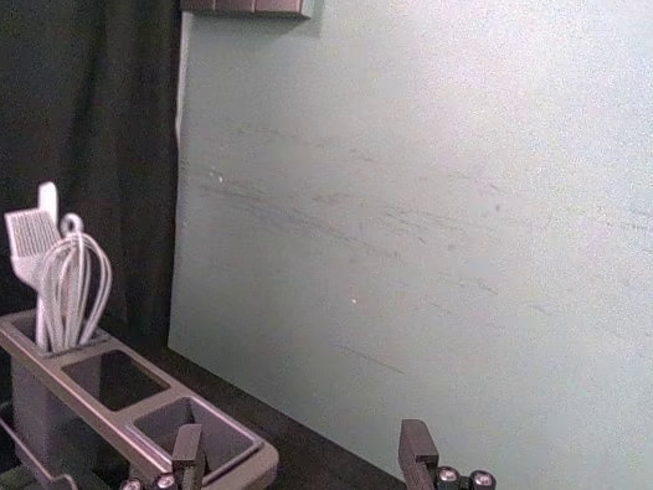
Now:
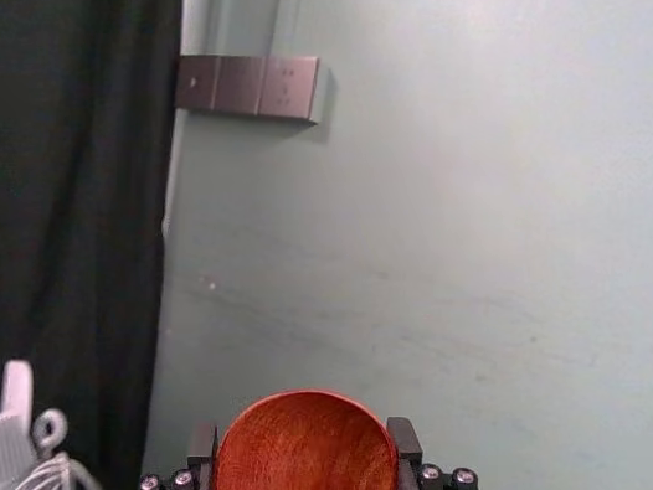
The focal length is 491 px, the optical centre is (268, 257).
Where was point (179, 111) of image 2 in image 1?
[185, 14]
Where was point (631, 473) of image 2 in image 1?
[573, 319]
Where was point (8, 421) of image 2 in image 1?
[42, 213]
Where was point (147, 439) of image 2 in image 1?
[170, 321]
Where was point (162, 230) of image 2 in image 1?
[175, 130]
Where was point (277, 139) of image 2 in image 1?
[274, 36]
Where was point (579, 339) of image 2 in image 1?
[536, 205]
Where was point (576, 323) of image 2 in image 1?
[534, 191]
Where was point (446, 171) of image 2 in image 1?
[424, 57]
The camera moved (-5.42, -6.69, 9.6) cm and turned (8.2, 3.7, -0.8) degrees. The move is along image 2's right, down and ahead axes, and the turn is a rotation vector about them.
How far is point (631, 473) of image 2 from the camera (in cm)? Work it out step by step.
Same point in image 1: (573, 319)
Lens distortion: small
With the camera's turn undone = (573, 319) rotated by (-8.2, -3.7, 0.8) degrees = (537, 393)
Parallax in x = 537 - 631 = -94 px
Pixels from centre = 537 - 268 = 269 px
Depth = (focal length * move right - pixels from centre * move ahead) / parallax = (491 * (-5.42) - 269 * 9.6) / (-94) = (-2661.22 - 2582.4) / (-94) = -5243.62 / (-94) = 55.8 cm
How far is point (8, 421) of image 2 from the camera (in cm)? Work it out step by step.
Same point in image 1: (42, 213)
Lens distortion: small
With the camera's turn undone = (42, 213) rotated by (-8.2, -3.7, 0.8) degrees = (3, 280)
Parallax in y = 280 - 421 = -141 px
Pixels from centre = 280 - 257 = 23 px
Depth = (focal length * move down - pixels from centre * move ahead) / parallax = (491 * (-6.69) - 23 * 9.6) / (-141) = (-3284.79 - 220.8) / (-141) = -3505.59 / (-141) = 24.9 cm
